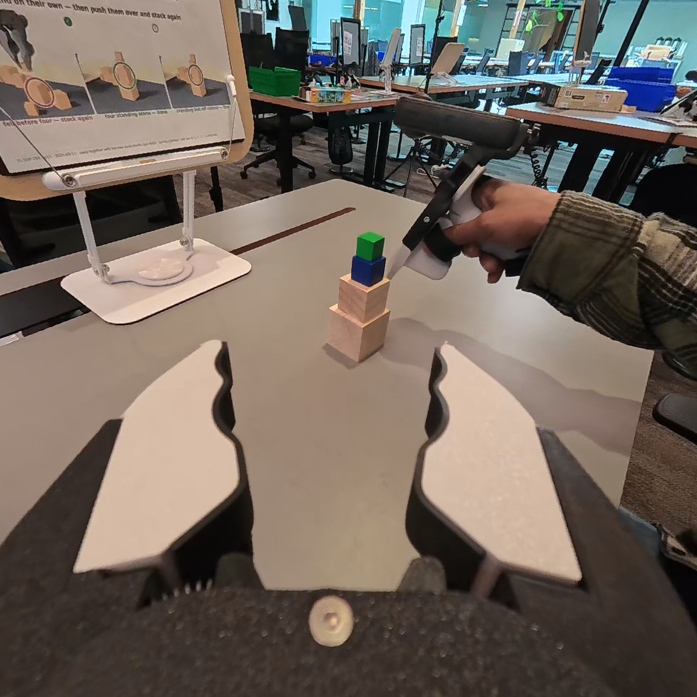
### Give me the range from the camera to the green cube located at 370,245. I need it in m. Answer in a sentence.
The z-distance from the camera to the green cube located at 370,245 is 0.36 metres.

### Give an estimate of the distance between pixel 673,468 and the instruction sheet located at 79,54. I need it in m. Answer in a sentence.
In the real scene, pixel 673,468 and the instruction sheet located at 79,54 are separated by 1.80 metres, point to point.

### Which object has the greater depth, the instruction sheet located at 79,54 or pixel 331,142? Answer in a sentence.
Comparing pixel 331,142 and the instruction sheet located at 79,54, the more distant object is pixel 331,142.

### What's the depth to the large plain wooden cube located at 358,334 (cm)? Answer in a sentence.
The large plain wooden cube located at 358,334 appears at a camera distance of 40 centimetres.

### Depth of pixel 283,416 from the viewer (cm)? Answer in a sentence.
Pixel 283,416 appears at a camera distance of 35 centimetres.

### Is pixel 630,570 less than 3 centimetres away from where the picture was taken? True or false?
false

